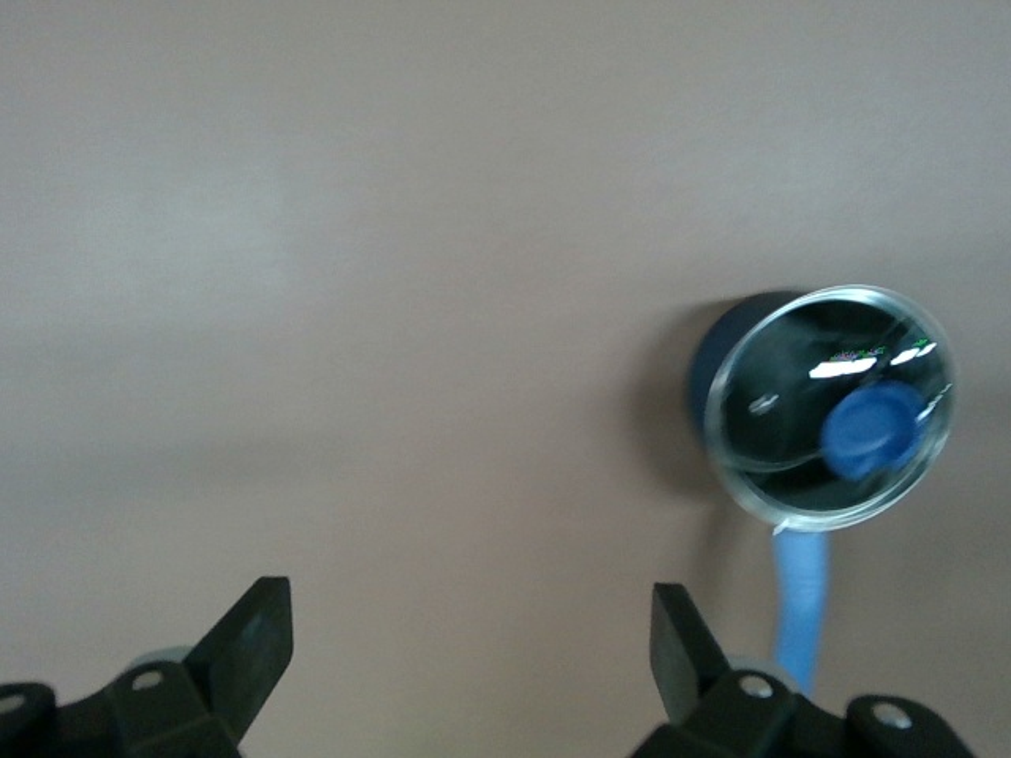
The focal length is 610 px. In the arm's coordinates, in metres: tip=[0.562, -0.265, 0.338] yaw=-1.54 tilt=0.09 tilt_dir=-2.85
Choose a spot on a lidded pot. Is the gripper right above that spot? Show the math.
Lidded pot: pixel (721, 356)
Where the gripper would land: (487, 388)
Gap right in the image ≈ 0.167 m
Gap up in the image ≈ 0.032 m
Image right, in the arm's axes = (cos(yaw), sin(yaw)) = (cos(-1.54), sin(-1.54)) = (0.031, -1.000)
Image up, in the arm's axes = (-sin(yaw), cos(yaw)) = (1.000, 0.031)
Move = gap right * image right + gap up * image up = 0.167 * (0.031, -1.000) + 0.032 * (1.000, 0.031) = (0.037, -0.166) m
Goal = tip + move = (0.562, -0.265) + (0.037, -0.166) = (0.599, -0.431) m
Distance to move = sqrt(0.037^2 + (-0.166)^2) = 0.170 m
Lined up (within 0.02 m)? 0.170 >= 0.02, so no
